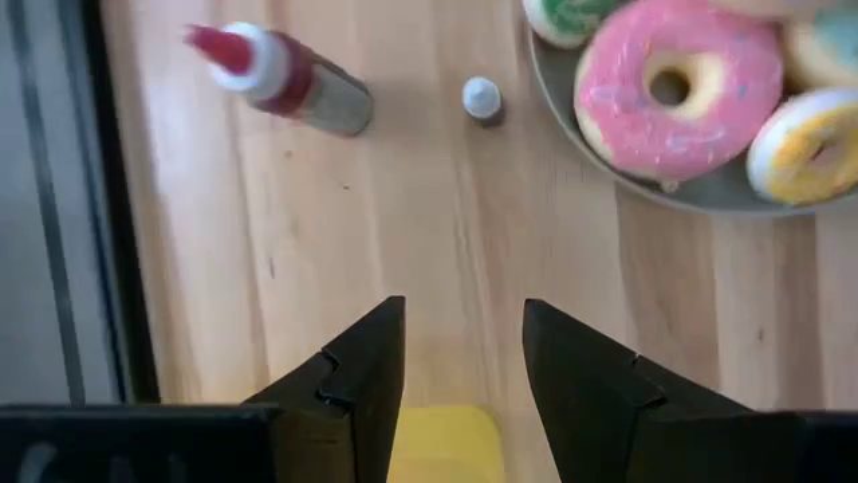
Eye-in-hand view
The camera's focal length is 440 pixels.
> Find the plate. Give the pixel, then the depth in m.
(566,114), 0.205 metres
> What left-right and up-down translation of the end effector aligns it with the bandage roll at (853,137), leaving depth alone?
No bandage roll visible.
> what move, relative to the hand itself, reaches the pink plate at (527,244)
Pink plate not found.
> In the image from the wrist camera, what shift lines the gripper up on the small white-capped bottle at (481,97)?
Right by 0.012 metres; up by 0.051 metres.
